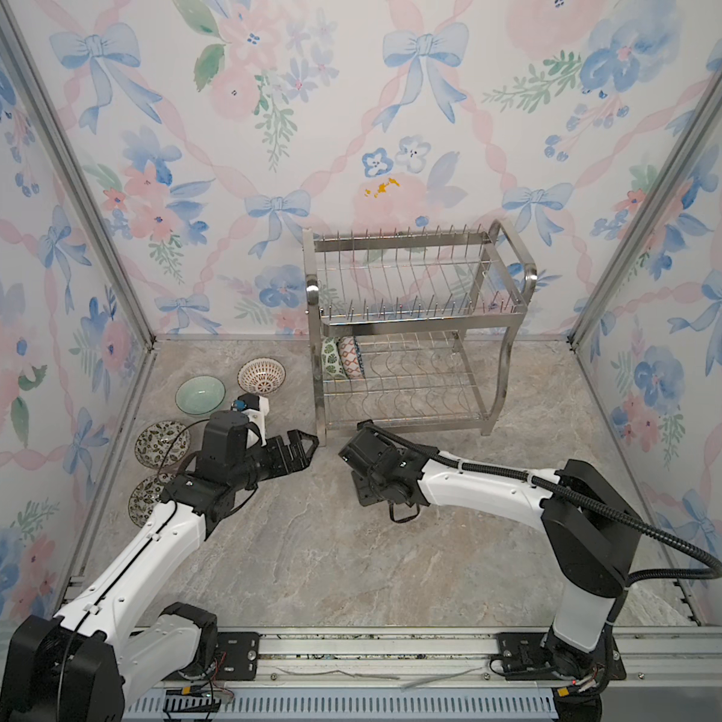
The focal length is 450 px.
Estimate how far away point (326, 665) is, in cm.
75.1
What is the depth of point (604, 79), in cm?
79.9
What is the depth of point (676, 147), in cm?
86.9
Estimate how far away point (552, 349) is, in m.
1.21
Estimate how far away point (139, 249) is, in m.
1.05
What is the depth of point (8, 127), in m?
0.76
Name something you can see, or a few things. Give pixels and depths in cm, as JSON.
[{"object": "green leaf pattern bowl", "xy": [332, 367], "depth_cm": 103.4}, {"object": "blue triangle pattern bowl", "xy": [347, 346], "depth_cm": 103.7}, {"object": "maroon patterned white bowl", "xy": [262, 375], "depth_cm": 112.8}, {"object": "black floral bowl", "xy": [160, 444], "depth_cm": 100.2}, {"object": "mint green bowl", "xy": [200, 395], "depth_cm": 107.4}]
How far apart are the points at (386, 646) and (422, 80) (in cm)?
99.8
